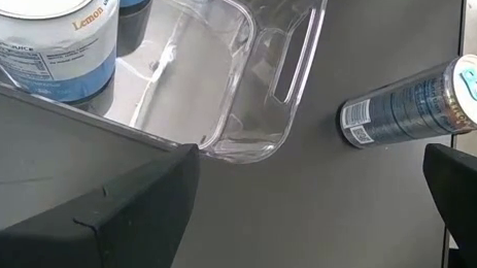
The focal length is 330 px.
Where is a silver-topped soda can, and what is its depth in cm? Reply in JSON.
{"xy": [445, 102], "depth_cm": 22.6}
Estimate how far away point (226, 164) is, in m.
0.274
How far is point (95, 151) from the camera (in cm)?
23.3
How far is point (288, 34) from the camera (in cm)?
25.3
